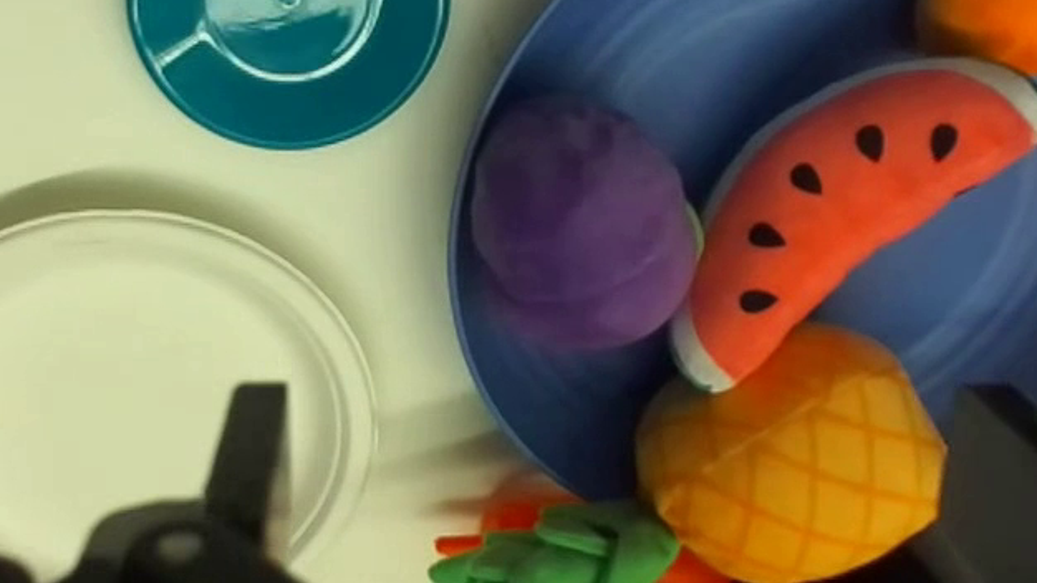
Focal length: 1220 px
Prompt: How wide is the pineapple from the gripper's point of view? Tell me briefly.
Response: Looks like 9.5 centimetres.

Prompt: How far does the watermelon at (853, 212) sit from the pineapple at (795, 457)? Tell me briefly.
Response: Approximately 8.3 centimetres.

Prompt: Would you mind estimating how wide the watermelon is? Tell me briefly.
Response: Close to 5.3 centimetres.

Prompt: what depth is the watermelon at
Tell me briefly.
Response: Approximately 38.3 centimetres.

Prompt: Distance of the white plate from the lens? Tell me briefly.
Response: Roughly 43.7 centimetres from the viewpoint.

